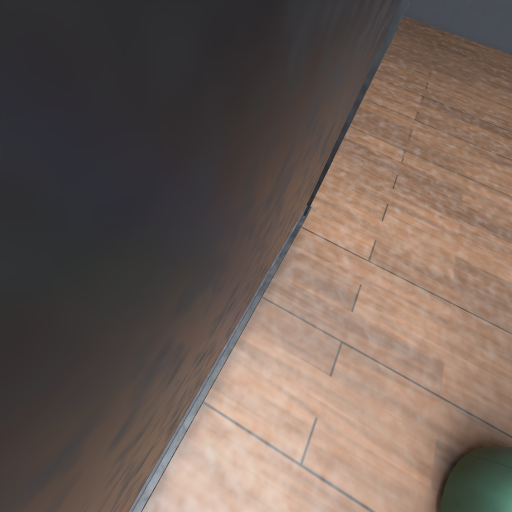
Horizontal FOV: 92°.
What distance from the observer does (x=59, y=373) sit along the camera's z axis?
0.081 m

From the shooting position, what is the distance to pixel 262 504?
2.158ft

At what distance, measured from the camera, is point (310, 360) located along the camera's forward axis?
851 millimetres

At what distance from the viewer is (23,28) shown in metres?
0.035

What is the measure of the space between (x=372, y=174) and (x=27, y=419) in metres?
1.564

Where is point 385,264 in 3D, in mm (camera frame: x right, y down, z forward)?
(569, 37, 1089)

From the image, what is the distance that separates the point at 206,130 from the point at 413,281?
47.54 inches

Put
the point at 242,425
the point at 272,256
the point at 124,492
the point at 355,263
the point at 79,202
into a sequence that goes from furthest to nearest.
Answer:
the point at 355,263
the point at 242,425
the point at 272,256
the point at 124,492
the point at 79,202

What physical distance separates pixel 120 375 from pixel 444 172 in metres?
1.876

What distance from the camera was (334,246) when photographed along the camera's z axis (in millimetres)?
1099

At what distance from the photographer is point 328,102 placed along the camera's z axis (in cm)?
29.3

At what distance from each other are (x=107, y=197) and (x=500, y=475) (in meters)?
1.044

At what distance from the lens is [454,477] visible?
0.707 metres

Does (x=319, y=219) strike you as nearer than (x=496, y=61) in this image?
Yes

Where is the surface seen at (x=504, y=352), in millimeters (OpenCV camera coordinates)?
(964, 374, 960)

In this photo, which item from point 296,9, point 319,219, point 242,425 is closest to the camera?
point 296,9

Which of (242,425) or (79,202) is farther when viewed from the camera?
(242,425)

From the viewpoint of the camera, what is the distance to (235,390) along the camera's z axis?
77.8 centimetres

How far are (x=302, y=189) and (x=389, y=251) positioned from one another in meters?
0.797

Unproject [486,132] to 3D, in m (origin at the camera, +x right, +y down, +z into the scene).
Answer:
(1.640, -0.879, 1.762)

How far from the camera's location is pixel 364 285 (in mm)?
1023

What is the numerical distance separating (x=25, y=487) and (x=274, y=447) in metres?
0.793

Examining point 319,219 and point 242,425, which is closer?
point 242,425
